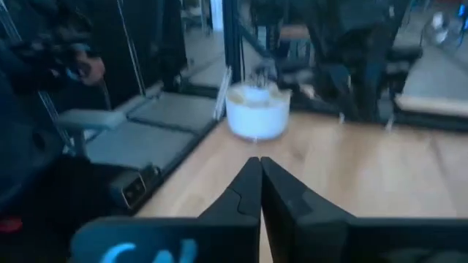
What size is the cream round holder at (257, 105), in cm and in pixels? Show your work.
Real size: about 14.2 cm
Edges: (227, 111), (289, 111)
Size in the image = 289 - 227 = 62 px
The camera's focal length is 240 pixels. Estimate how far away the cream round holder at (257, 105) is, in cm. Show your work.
Depth = focal length * real size / size in the image = 240 * 14.2 / 62 = 55.0 cm
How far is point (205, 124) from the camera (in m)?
0.623
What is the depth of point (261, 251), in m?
0.325
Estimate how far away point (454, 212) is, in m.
0.370
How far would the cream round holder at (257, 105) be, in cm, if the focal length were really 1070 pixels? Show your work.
Depth = focal length * real size / size in the image = 1070 * 14.2 / 62 = 245.1 cm
